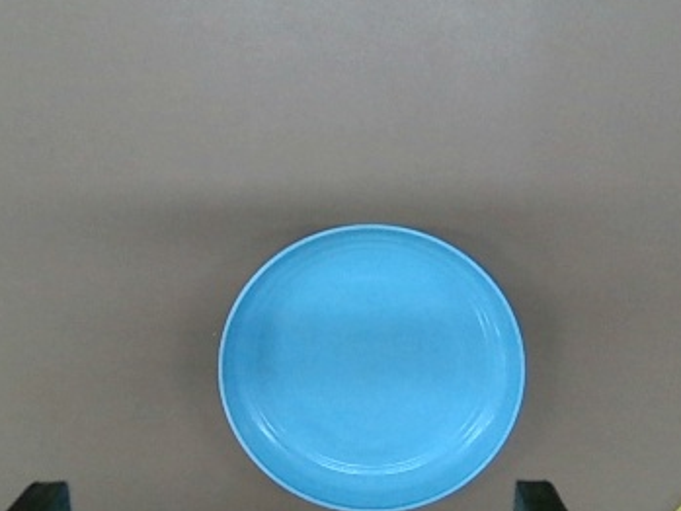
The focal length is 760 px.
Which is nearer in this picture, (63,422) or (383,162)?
(383,162)

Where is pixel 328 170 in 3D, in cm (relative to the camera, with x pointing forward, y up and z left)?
(48.7, 5.5, 0.8)

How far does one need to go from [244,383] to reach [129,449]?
0.103 meters

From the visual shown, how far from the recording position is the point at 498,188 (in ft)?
1.595

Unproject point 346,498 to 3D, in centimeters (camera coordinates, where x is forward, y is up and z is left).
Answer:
(51.9, -16.3, -0.4)

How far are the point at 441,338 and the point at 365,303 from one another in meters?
0.056

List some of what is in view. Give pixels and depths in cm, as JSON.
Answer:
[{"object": "blue plate", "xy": [373, 365], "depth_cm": 51.4}]

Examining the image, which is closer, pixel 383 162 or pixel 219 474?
pixel 383 162

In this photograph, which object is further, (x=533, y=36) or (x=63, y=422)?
(x=63, y=422)

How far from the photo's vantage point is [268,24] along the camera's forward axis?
1.530ft

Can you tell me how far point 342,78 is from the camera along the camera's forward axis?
0.473 m

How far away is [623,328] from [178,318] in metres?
0.298

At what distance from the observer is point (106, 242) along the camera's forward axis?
503 mm

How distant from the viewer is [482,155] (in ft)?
1.581

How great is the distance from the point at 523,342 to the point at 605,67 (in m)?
0.186

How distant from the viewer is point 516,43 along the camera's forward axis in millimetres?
465

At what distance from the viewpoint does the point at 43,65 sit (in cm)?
47.7

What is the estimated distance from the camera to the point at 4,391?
53.1 cm
